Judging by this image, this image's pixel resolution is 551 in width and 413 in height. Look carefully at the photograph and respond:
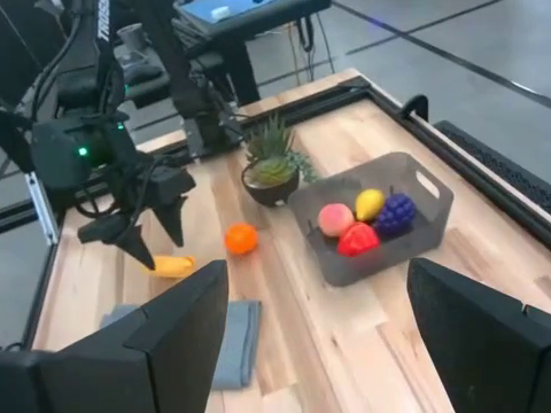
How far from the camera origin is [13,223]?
81.5 centimetres

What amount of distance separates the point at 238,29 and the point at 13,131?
66.1cm

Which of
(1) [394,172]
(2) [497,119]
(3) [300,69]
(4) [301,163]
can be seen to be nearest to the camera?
(1) [394,172]

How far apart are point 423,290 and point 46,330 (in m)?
0.647

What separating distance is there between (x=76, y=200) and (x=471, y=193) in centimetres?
78.1

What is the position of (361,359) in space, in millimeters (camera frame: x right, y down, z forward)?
(99, 178, 428)

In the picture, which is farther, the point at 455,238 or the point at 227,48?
the point at 227,48

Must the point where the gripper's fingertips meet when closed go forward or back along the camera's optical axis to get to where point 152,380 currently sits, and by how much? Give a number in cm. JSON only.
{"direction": "back", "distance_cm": 4.9}

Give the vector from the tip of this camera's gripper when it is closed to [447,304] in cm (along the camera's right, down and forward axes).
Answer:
(2.6, 0.3, -2.6)

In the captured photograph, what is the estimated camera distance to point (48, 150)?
1.440 feet

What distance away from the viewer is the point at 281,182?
0.611m

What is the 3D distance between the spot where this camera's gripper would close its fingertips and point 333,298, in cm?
40.7

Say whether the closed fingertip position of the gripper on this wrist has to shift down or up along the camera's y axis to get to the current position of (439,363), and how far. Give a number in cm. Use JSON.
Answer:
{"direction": "down", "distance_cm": 1.8}

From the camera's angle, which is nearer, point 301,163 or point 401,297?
point 401,297

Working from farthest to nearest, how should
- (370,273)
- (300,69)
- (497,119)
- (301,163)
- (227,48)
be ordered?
(300,69) → (497,119) → (227,48) → (301,163) → (370,273)

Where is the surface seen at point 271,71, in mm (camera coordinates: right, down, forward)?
(-33, -1167, 3234)

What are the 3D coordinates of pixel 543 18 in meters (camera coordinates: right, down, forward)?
(2.097, -1.469, 2.845)

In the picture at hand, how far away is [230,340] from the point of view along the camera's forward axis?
0.472 m

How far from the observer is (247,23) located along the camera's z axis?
1092mm

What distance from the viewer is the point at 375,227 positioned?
0.540 meters

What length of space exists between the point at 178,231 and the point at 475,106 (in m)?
2.247

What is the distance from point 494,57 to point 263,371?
2937mm

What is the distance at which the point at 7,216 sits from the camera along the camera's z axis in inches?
32.76

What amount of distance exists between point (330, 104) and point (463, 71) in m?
2.199

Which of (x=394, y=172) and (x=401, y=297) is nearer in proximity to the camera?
(x=401, y=297)

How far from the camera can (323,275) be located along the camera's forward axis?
51.3cm

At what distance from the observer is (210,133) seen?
82.2 cm
